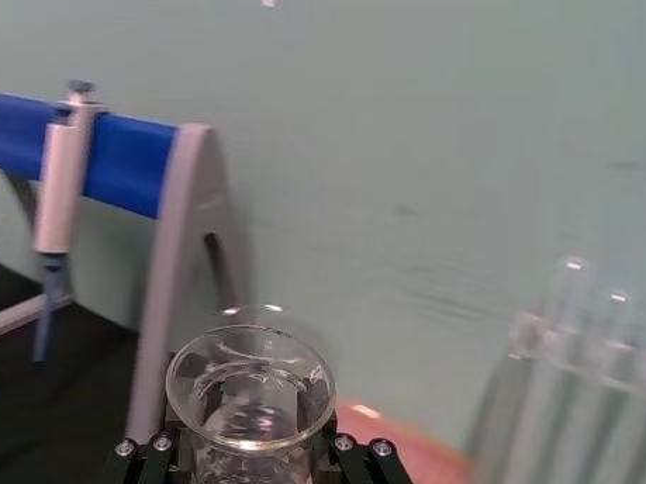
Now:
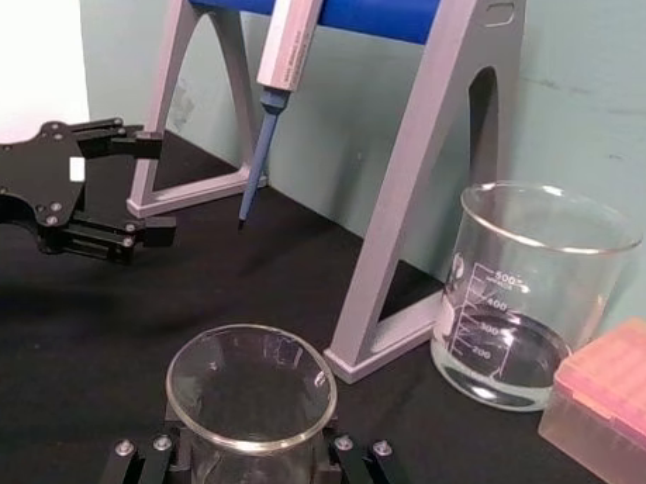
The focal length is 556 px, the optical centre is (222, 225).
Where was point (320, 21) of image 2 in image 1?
[85, 193]
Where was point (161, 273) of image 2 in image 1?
out of view
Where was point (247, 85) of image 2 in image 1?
hidden
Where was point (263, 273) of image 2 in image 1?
[68, 398]
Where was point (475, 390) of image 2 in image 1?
hidden
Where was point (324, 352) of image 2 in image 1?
hidden
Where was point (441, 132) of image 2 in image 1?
[180, 288]
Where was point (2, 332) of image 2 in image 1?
out of view
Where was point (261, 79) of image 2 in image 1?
[38, 246]
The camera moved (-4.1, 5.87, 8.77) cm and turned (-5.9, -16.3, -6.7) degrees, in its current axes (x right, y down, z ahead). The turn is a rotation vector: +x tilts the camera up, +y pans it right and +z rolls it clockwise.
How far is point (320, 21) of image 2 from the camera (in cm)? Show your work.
In image 1: (85, 193)
Lens distortion: small
Corrected for the turn = (85, 193) rotated by (5.9, 16.3, 6.7) degrees = (253, 130)
Shift in y = 130 - 21 = 109 px
Pixels from centre = 130 - 225 = -95 px
Depth = (focal length * move down - pixels from centre * move ahead) / shift = (556 * 5.87 - (-95) * 8.77) / 109 = (3263.72 - (-833.15)) / 109 = 4096.87 / 109 = 37.6 cm
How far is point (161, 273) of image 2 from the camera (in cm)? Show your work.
In image 1: out of view, so can't triangulate
Depth: about 46.4 cm
